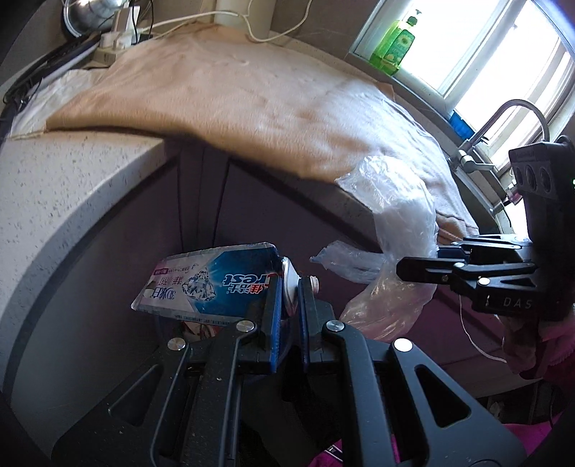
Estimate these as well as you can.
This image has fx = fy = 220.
Query: What's the depth to the spot at pixel <310, 137> (m)?
Result: about 0.214 m
Query: Range to the spot at pixel <206, 276> (m)?
Result: about 0.152 m
Query: Am I right that the spot at pixel <325, 352> is closer to the camera than the spot at pixel <437, 137>, or not? Write 1 for yes and 0 for no.
Result: 1
Query: Which sits closer to the camera, the spot at pixel <290, 115> or the spot at pixel <171, 290>, in this frame?
Result: the spot at pixel <171, 290>
Query: Based on this photo, what's the distance between the spot at pixel <310, 137> and the spot at pixel <437, 137> (m)?
Result: about 0.630 m
Query: Work out how far the spot at pixel <290, 115> is from the spot at pixel <171, 290>. Use m.
Result: about 0.214 m
Query: Tell me if the spot at pixel <206, 348> is beyond 0.1 m from the camera. Write 1 for yes and 0 for no.
Result: 0
